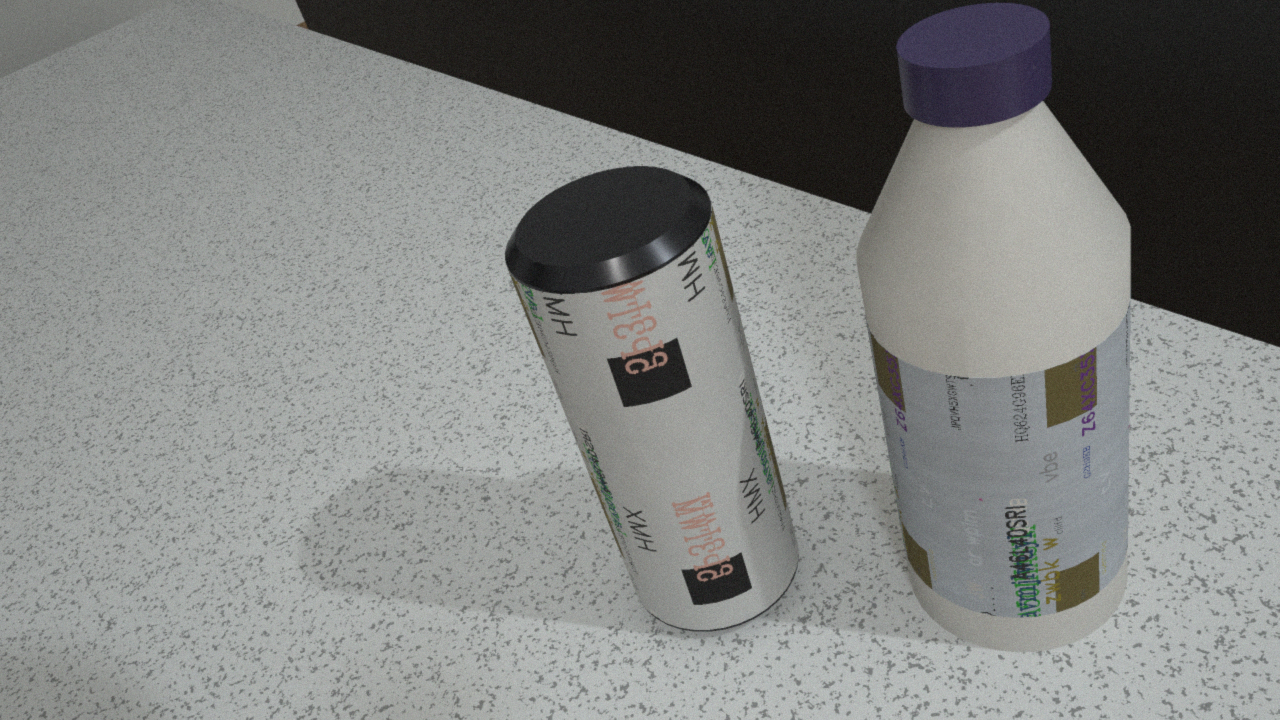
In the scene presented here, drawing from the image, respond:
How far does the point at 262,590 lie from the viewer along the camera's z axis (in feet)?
1.301

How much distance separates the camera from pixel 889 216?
0.244 m

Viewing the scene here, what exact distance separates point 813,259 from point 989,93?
25.6 centimetres

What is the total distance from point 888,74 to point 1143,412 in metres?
0.284

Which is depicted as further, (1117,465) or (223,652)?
(223,652)

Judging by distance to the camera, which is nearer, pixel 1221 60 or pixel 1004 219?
pixel 1004 219

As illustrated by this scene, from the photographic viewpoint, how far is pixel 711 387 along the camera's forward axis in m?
0.276

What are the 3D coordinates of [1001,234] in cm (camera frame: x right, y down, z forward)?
(7.5, -2.6, 22.7)

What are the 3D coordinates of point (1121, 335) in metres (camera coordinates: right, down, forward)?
(0.108, -0.005, 0.246)

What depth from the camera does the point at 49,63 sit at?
108.5cm

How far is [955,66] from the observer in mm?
214

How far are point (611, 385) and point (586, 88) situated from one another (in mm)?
611

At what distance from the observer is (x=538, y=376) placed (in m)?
0.456

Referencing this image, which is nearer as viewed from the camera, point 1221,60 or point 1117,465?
point 1117,465

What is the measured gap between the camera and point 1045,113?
0.228 meters

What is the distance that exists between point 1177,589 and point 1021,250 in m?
0.132

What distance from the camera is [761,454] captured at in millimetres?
302
